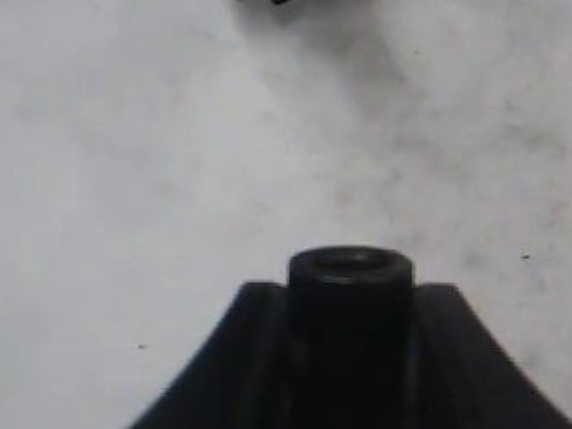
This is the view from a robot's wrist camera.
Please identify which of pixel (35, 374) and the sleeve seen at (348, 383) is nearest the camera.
the sleeve seen at (348, 383)
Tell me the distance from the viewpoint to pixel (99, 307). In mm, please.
337 millimetres
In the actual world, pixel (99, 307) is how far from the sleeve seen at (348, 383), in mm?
242 millimetres
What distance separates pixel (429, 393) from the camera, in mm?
101 millimetres
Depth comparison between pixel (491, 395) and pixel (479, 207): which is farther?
pixel (479, 207)
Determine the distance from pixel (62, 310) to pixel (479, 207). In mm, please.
166 millimetres
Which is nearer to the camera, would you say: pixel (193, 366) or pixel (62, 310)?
pixel (193, 366)
